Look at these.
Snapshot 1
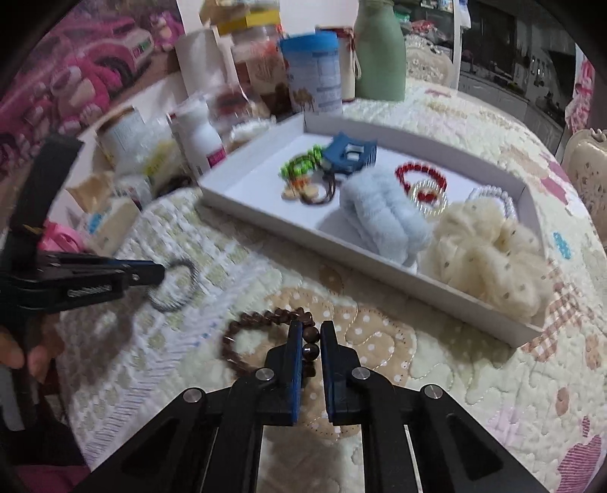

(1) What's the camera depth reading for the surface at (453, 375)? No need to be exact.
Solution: 121 mm
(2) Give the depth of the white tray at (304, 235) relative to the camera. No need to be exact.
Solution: 174 mm
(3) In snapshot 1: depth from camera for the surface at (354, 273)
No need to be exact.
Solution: 175 mm
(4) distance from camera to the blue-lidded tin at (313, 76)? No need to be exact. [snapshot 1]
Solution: 291 mm
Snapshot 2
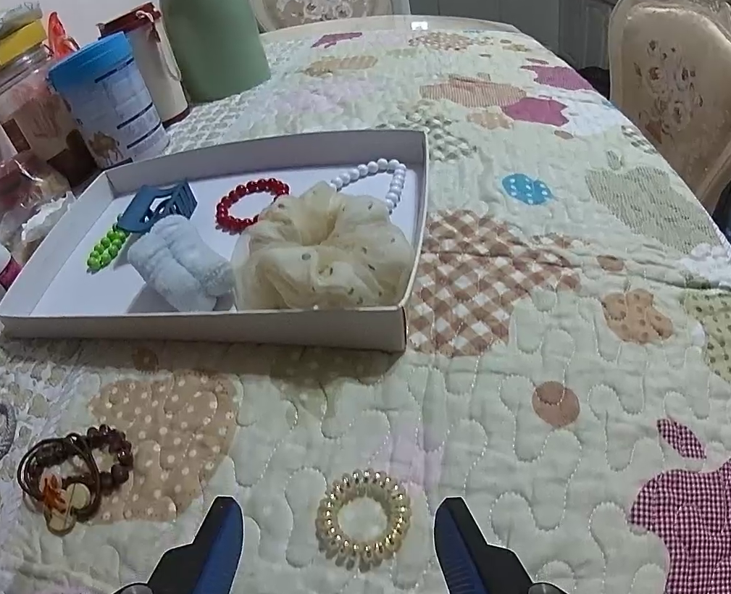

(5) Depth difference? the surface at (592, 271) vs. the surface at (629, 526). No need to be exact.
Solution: 111 mm
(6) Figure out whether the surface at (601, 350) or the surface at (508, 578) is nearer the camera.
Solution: the surface at (508, 578)
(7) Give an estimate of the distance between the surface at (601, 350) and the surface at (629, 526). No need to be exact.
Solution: 100 mm
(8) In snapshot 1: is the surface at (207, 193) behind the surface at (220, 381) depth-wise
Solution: yes
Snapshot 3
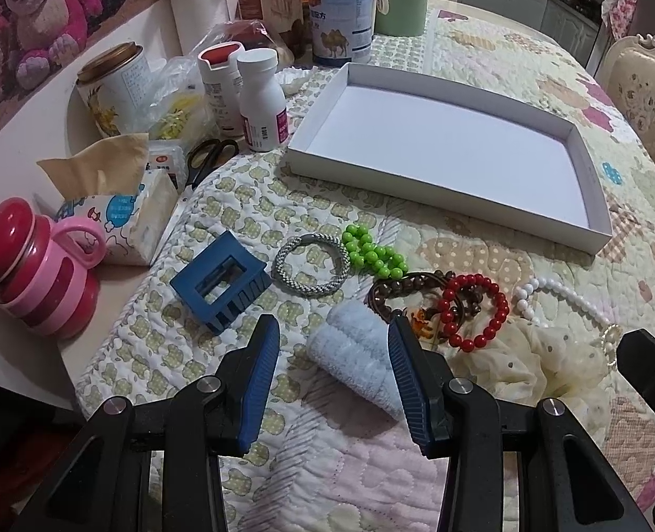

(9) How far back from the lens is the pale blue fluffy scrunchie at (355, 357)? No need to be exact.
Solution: 187 mm
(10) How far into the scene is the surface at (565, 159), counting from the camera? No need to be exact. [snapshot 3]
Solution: 322 mm
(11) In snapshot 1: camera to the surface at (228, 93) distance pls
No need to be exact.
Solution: 312 mm
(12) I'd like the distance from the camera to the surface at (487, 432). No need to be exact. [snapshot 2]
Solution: 203 mm
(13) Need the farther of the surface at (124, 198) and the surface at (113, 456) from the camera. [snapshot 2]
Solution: the surface at (124, 198)
